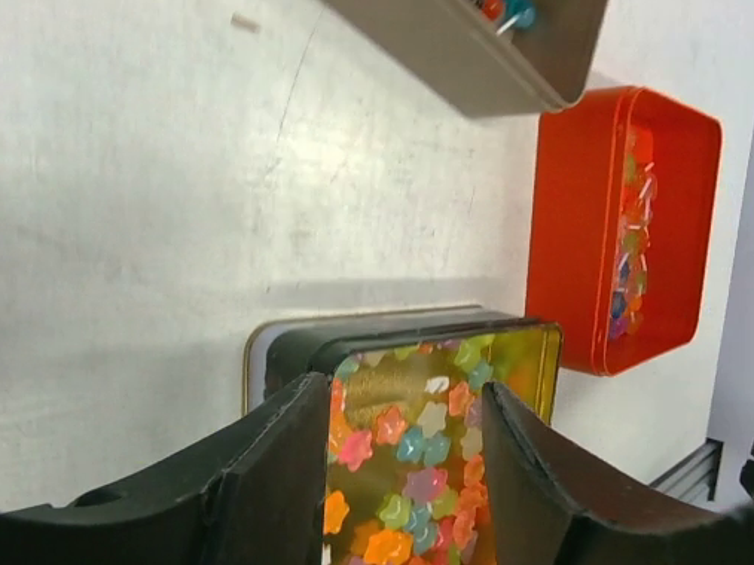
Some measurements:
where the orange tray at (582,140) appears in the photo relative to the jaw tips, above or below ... above
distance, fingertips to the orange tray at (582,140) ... 26.9 centimeters
